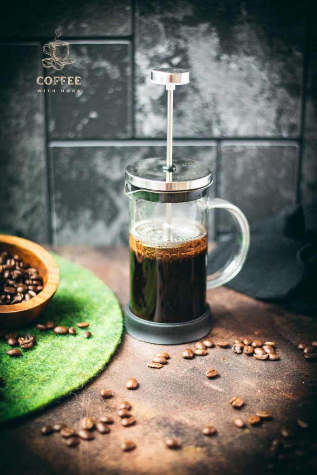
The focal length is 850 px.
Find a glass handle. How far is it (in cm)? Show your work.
Location: (237, 247)
Opposite edges: (228, 281), (234, 205)
Apparent size = √((234 − 228)² + (281 − 205)²) = 76 px
Physical size ≈ 7.3 cm
Depth = focal length × physical size / apparent size = 850 × 7.3 / 76 = 81.6 cm
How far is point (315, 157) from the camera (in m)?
0.982
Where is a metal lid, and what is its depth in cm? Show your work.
Location: (168, 180)
Opposite edges: (125, 174), (212, 176)
Apparent size = √((212 − 125)² + (176 − 174)²) = 87 px
Physical size ≈ 7.7 cm
Depth = focal length × physical size / apparent size = 850 × 7.7 / 87 = 75.2 cm
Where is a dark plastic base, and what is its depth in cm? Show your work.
Location: (167, 329)
Opposite edges: (125, 328), (210, 329)
Apparent size = √((210 − 125)² + (329 − 328)²) = 85 px
Physical size ≈ 7.9 cm
Depth = focal length × physical size / apparent size = 850 × 7.9 / 85 = 79.0 cm
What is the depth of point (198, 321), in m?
0.796
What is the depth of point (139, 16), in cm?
92.7
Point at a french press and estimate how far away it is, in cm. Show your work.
Location: (174, 240)
Opposite edges: (174, 70), (174, 343)
Apparent size = 343 − 70 = 273 px
Physical size ≈ 25.2 cm
Depth = focal length × physical size / apparent size = 850 × 25.2 / 273 = 78.5 cm
